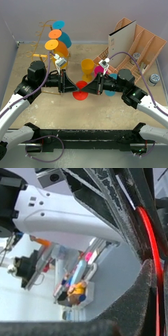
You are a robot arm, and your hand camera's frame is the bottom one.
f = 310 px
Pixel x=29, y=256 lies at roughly 1.763 meters from the camera.
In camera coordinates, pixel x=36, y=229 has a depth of 0.520 meters.
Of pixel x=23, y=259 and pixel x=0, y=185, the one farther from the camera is pixel x=23, y=259.
